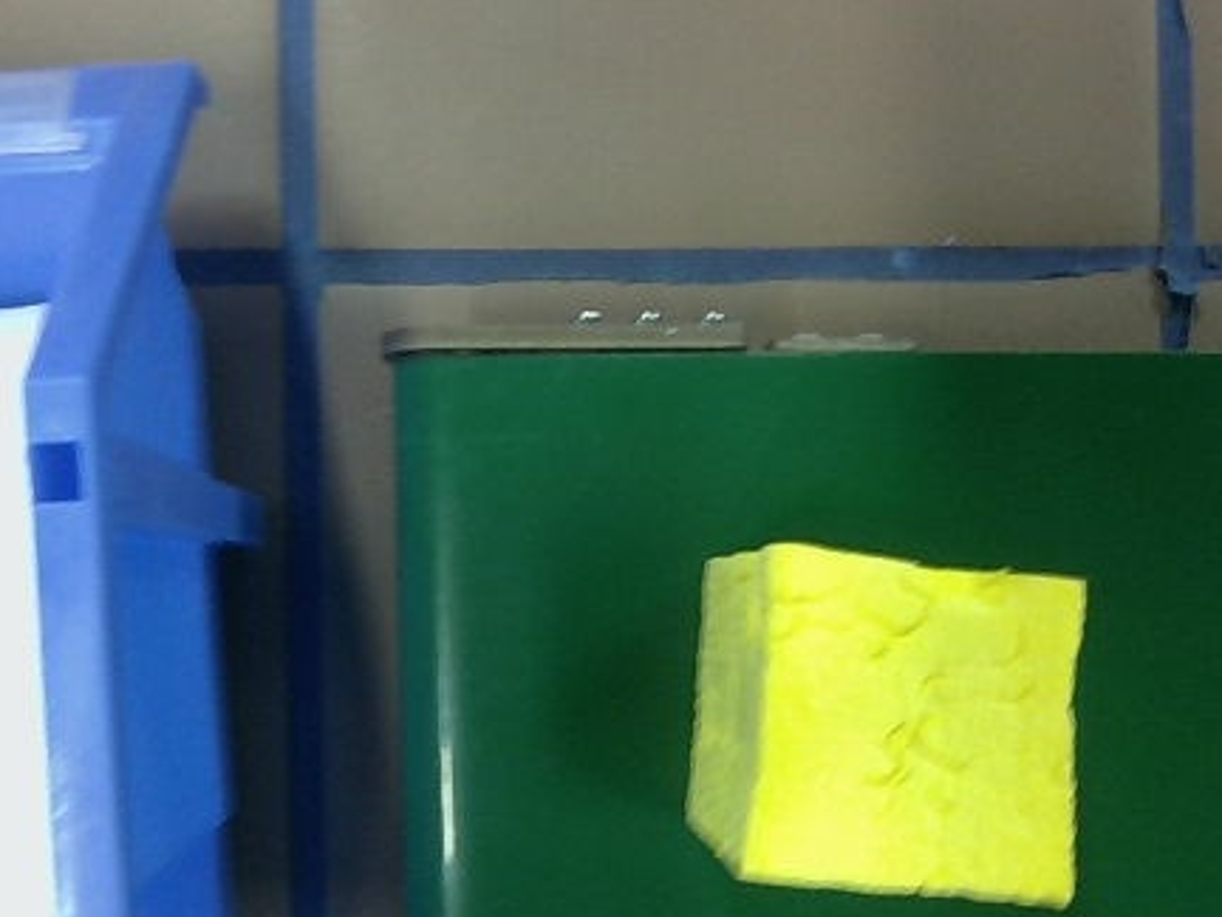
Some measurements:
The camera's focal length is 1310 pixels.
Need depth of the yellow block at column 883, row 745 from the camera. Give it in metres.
0.244 metres.
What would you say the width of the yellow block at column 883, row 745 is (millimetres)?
77 millimetres.
